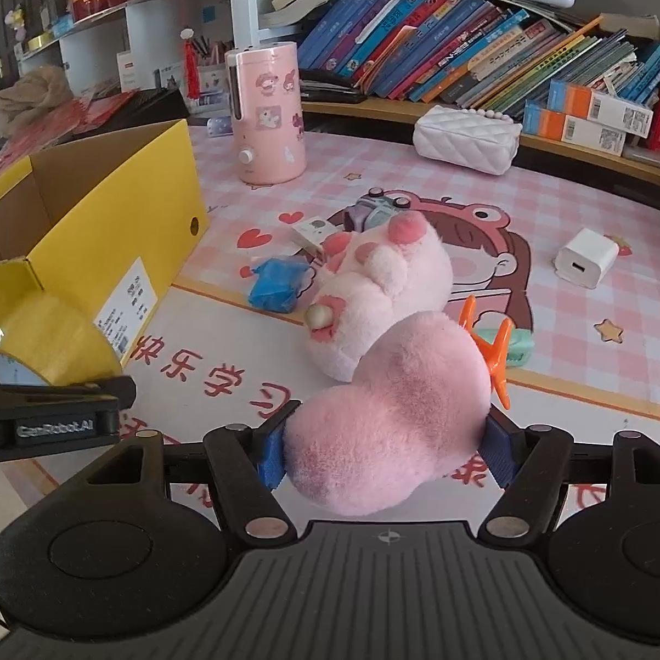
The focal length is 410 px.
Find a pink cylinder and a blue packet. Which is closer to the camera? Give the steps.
Pink cylinder: pixel (267, 117), depth ≈ 39.4 cm
Blue packet: pixel (274, 285), depth ≈ 28.3 cm
Comparison: 28.3 < 39.4
Answer: blue packet
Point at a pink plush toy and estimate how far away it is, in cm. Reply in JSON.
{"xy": [401, 413], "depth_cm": 11.0}
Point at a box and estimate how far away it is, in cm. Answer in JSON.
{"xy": [99, 232], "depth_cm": 21.5}
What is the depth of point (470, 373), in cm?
11.3
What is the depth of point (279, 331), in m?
0.280
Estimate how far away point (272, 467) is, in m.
0.098
